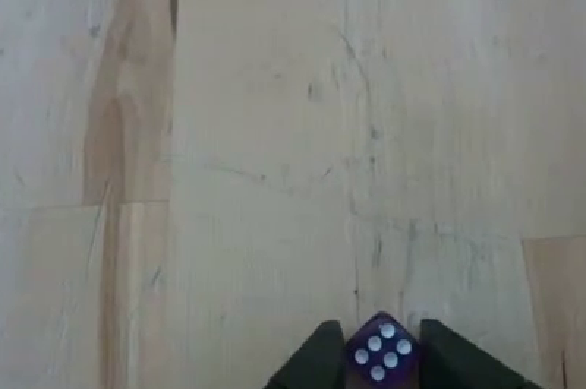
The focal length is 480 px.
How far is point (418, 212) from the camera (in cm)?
11.8
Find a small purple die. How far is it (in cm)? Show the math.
Pixel: (380, 353)
Endpoints: (359, 328), (406, 376)
Span in pixels = √((406 − 359)² + (376 − 328)²) = 67 px
Real span ≈ 1.4 cm
Distance from the camera = focal length × real span / span in pixels = 480 × 1.4 / 67 = 10.0 cm
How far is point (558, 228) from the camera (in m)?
0.12
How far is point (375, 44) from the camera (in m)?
0.13
